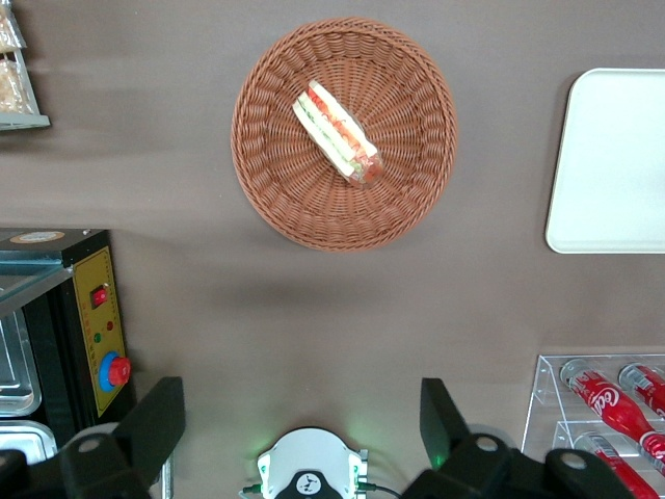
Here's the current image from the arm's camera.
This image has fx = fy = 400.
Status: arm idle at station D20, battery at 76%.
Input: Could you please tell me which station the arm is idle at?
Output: The arm is idle at station D20.
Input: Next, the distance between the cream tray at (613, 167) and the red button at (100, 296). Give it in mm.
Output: Somewhere around 775 millimetres.
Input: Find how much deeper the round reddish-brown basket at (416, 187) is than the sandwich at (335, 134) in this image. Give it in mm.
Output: It's 92 millimetres deeper.
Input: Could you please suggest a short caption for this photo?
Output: Robot gripper above a food-prep table
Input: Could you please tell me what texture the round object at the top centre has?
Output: A woven wicker texture
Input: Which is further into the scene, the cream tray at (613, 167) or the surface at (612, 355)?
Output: It's the surface at (612, 355).
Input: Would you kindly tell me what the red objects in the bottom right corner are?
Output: Bottles
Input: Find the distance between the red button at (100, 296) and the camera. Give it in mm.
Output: Approximately 571 millimetres.
